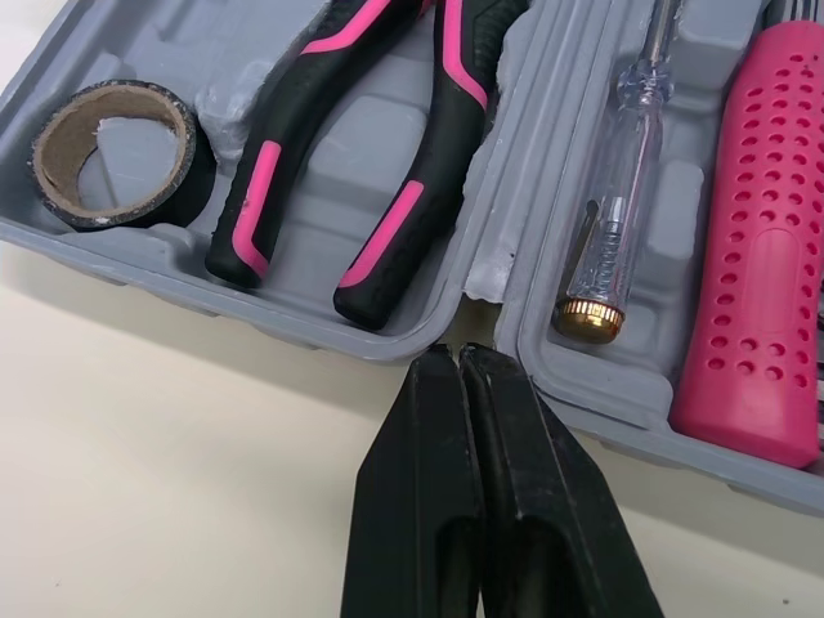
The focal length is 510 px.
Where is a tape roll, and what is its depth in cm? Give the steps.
Location: (67, 140)
Edge pixels: (32, 158), (209, 150)
Span in pixels = √((209 − 32)² + (158 − 150)²) = 177 px
Real span ≈ 4.1 cm
Depth = focal length × real span / span in pixels = 510 × 4.1 / 177 = 11.8 cm
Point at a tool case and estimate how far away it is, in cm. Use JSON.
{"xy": [210, 50], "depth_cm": 14.0}
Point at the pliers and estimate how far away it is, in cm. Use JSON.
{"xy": [355, 31], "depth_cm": 12.4}
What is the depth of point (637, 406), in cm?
9.5
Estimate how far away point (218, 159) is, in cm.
12.6
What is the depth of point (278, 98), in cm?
11.9
